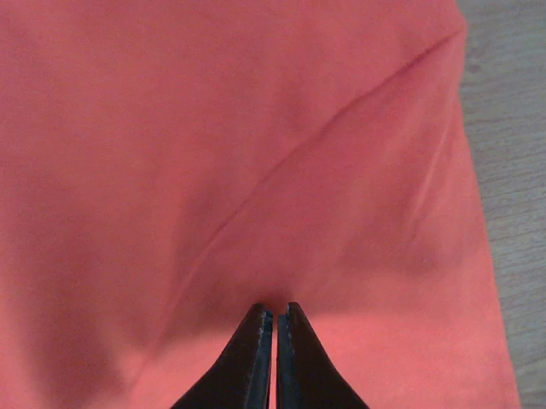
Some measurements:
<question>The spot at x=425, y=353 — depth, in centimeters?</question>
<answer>11.3 centimetres</answer>
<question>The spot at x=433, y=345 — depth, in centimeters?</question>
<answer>11.3 centimetres</answer>
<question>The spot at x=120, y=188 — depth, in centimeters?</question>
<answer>8.9 centimetres</answer>
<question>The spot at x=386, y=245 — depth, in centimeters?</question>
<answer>10.1 centimetres</answer>
